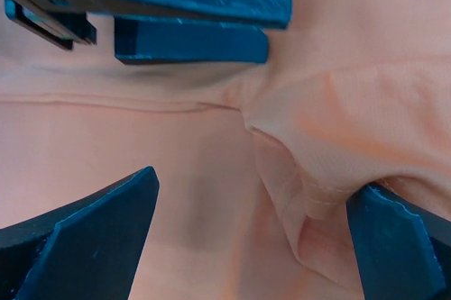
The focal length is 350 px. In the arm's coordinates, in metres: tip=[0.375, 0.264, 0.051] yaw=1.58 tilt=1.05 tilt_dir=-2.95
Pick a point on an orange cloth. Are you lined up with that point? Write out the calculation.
Orange cloth: pixel (407, 77)
Going straight down, the gripper lands at: (267, 181)
Gap right in the picture ≈ 0.065 m
Gap up in the picture ≈ 0.044 m
Picture right, in the arm's axes = (cos(yaw), sin(yaw)) = (cos(1.58), sin(1.58)) = (-0.009, 1.000)
Picture up, in the arm's axes = (-sin(yaw), cos(yaw)) = (-1.000, -0.009)
Move = gap right * picture right + gap up * picture up = 0.065 * (-0.009, 1.000) + 0.044 * (-1.000, -0.009) = (-0.045, 0.065) m
Goal = tip + move = (0.375, 0.264) + (-0.045, 0.065) = (0.330, 0.329) m
Distance to move = sqrt((-0.045)^2 + 0.065^2) = 0.079 m
Lined up (within 0.02 m)? 0.079 >= 0.02, so no
